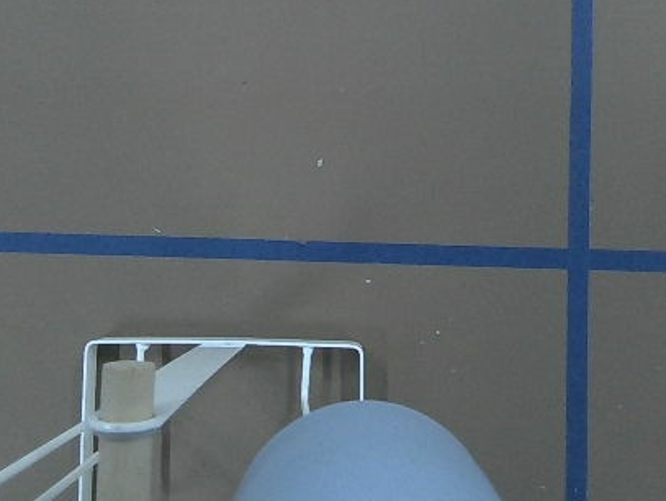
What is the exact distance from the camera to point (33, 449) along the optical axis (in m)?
0.375

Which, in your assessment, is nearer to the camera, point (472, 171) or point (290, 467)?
point (290, 467)

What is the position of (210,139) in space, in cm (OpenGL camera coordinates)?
(-6.0, 5.5, -37.2)

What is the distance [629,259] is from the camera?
1.196 ft

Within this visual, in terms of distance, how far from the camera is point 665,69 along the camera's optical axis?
0.364 meters

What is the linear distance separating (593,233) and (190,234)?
0.195 m

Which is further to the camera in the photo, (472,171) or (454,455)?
(472,171)

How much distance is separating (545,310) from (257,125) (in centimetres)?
16.6

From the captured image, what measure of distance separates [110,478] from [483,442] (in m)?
0.216

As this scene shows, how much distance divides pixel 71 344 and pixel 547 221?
0.239m

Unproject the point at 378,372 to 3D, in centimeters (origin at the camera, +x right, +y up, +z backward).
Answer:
(2.2, -5.9, -36.9)

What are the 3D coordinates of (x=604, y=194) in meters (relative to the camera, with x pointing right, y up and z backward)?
(0.131, 0.027, -0.365)

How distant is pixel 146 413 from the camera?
0.197 m

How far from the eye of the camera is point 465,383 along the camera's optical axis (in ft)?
1.204

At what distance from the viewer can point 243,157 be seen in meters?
0.372

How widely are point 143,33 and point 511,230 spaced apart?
0.206m

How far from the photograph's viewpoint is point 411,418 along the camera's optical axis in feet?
0.620

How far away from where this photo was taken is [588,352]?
0.365 metres

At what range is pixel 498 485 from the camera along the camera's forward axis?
0.367m

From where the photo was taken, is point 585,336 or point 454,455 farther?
point 585,336

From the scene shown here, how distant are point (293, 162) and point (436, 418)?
0.141 meters
